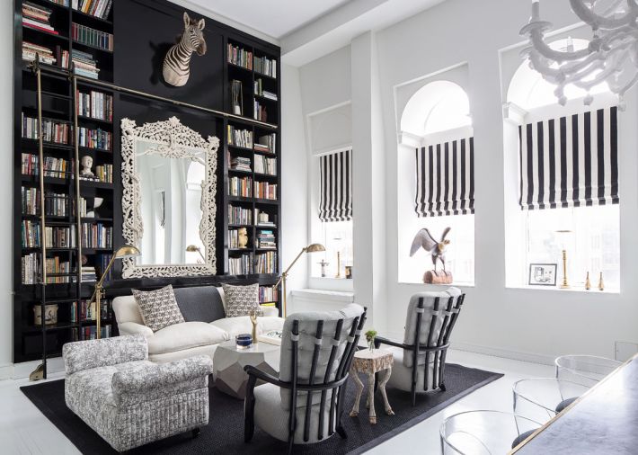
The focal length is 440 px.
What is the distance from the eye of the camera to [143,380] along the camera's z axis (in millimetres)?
2777

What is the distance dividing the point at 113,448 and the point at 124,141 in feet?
12.2

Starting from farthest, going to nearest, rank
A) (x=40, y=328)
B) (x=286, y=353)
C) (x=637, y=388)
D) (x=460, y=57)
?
(x=460, y=57)
(x=40, y=328)
(x=286, y=353)
(x=637, y=388)

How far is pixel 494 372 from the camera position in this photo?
4582mm

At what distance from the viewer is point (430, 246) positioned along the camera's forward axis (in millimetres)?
6129

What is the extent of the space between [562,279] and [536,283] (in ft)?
0.90

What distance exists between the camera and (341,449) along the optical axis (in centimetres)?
291

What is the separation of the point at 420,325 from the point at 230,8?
17.1 feet

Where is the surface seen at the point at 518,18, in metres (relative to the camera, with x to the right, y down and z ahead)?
(2.31, -2.42, 5.12)

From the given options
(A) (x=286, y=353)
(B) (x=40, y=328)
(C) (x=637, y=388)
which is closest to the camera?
(C) (x=637, y=388)

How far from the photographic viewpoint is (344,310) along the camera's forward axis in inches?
111

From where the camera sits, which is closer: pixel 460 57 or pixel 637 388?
pixel 637 388

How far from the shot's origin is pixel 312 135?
773 cm

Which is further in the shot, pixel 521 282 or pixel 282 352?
pixel 521 282

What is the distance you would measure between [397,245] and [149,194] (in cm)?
344

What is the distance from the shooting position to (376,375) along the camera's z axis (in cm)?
380

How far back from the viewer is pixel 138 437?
9.21 ft

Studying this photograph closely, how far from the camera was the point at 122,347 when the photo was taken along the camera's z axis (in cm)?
374

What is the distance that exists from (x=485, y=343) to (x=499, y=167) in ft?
7.05

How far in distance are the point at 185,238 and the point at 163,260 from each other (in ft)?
1.41

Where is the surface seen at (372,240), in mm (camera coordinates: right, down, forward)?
(762, 186, 6293)

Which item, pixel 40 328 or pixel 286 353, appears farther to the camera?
pixel 40 328

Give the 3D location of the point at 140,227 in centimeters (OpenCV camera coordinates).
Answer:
(-224, -1, 554)
